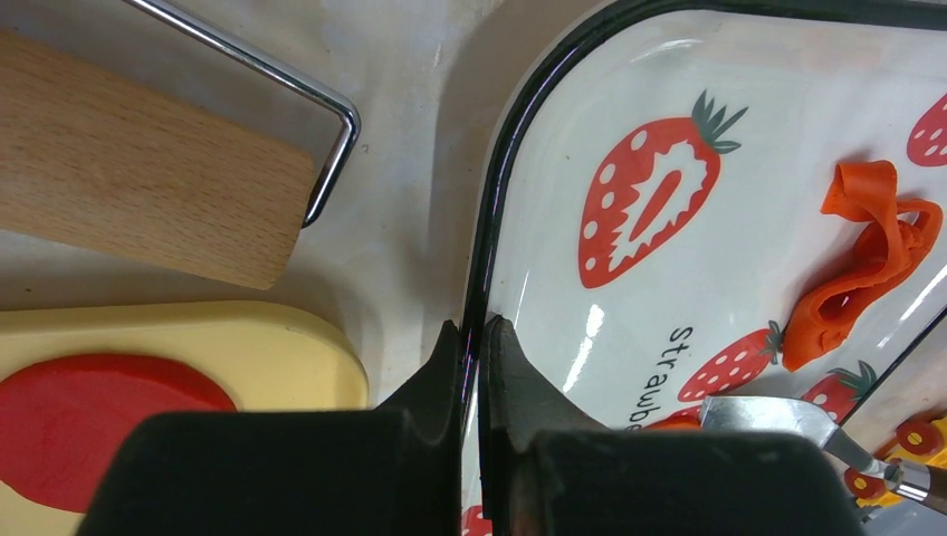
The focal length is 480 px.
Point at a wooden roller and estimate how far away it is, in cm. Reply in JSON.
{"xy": [140, 179], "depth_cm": 7.8}
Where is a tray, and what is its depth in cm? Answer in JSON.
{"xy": [837, 84], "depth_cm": 14.3}
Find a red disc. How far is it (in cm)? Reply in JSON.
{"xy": [77, 399], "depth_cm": 12.2}
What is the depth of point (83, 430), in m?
0.128
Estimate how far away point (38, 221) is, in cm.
7.7
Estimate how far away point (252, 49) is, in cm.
9.4
